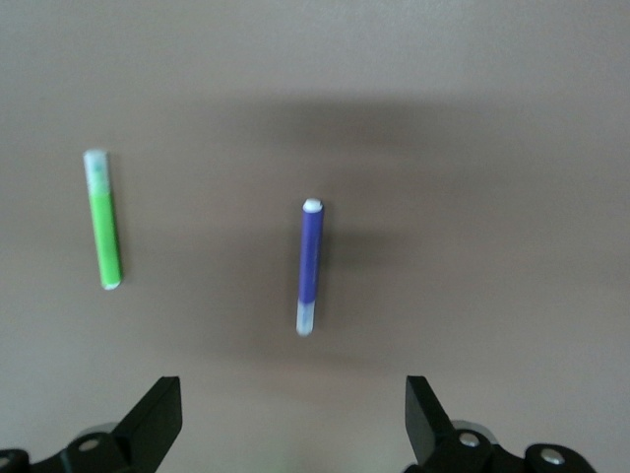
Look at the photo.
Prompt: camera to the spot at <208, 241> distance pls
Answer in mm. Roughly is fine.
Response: 339

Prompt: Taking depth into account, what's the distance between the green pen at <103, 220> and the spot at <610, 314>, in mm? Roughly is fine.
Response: 448

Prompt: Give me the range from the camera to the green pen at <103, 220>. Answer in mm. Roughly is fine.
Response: 332

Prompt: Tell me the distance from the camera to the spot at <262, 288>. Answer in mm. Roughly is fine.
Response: 356

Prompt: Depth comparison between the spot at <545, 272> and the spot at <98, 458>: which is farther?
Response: spot at <545, 272>

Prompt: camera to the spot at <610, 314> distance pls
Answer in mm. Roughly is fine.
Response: 326

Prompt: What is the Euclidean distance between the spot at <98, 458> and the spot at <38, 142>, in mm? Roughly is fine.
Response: 311

